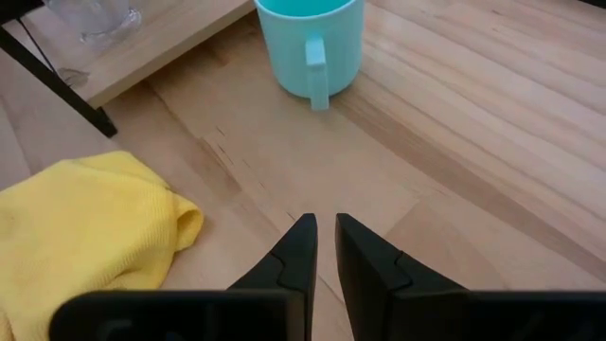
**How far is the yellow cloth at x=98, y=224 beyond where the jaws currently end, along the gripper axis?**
0.088 metres

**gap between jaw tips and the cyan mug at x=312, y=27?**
0.160 metres

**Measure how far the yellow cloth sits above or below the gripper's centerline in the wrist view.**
Down: 0.051 metres

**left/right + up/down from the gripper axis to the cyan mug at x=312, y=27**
Left: 0.002 metres and up: 0.075 metres

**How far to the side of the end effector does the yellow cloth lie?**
Left: 0.150 metres

